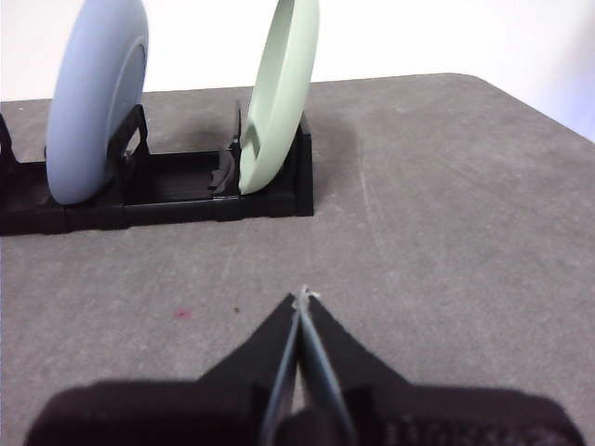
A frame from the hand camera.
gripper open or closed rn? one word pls Closed
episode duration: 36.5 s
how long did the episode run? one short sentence The episode ran for 36.5 s.
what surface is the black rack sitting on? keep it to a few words a plain grey tabletop
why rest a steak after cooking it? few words so it keeps its juices
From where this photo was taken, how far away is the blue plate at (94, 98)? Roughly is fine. approx. 12 in
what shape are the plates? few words round, shallow discs
